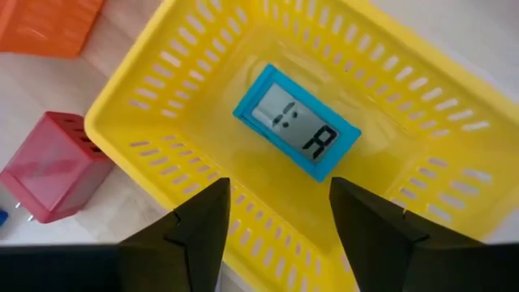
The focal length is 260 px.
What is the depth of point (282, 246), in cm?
13.7
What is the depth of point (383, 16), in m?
0.097
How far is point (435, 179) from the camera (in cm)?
12.5
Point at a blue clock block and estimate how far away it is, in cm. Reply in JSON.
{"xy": [296, 122], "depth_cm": 14.4}
